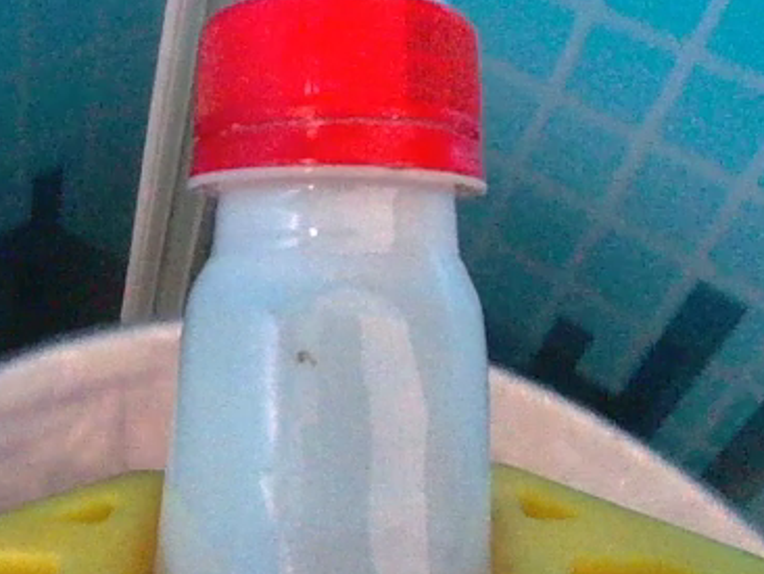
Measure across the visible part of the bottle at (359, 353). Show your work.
Physical size ≈ 2.9 cm
Opposite edges: (182, 353), (485, 353)
Size in pixels = 485 - 182 = 303 px
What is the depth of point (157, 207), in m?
0.401
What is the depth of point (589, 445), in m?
0.229
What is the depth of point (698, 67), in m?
0.277
